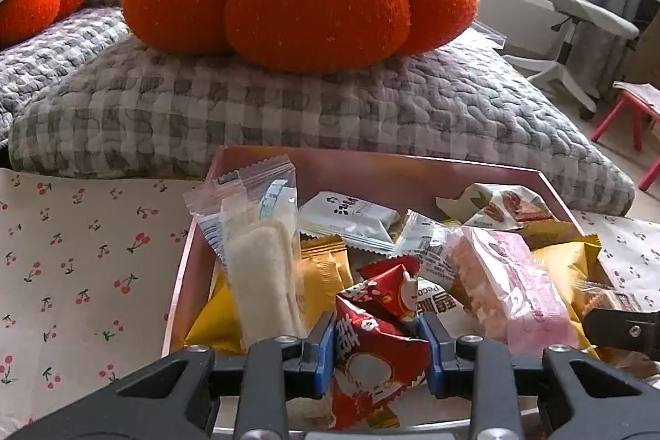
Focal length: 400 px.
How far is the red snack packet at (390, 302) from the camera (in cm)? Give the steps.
Physical size ~ 2.1 cm
Endpoints: (373, 275), (402, 322)
Size in the image = sqrt((402 - 373)**2 + (322 - 275)**2) = 55 px
Distance = focal length * physical size / size in the image = 400 * 2.1 / 55 = 15.3 cm
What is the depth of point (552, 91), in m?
1.741
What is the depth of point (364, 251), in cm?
22.1
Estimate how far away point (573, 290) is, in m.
0.203
